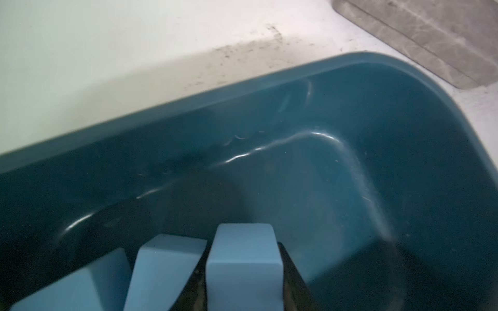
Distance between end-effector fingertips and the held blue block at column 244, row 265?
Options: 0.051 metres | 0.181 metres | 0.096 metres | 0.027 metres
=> 0.027 metres
